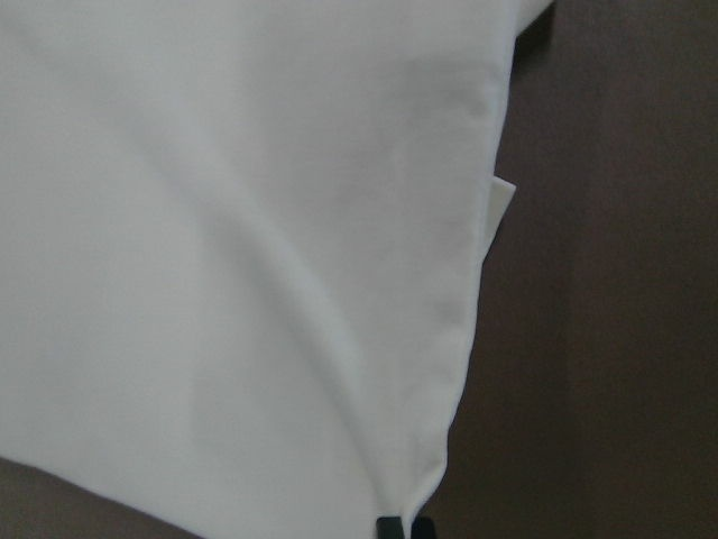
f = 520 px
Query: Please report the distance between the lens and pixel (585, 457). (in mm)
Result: Approximately 180 millimetres
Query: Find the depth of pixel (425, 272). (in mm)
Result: Approximately 184 millimetres
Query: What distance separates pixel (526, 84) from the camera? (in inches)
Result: Approximately 7.2 inches
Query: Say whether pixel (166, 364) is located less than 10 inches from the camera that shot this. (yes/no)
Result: Yes
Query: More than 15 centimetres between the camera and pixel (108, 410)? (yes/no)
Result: Yes
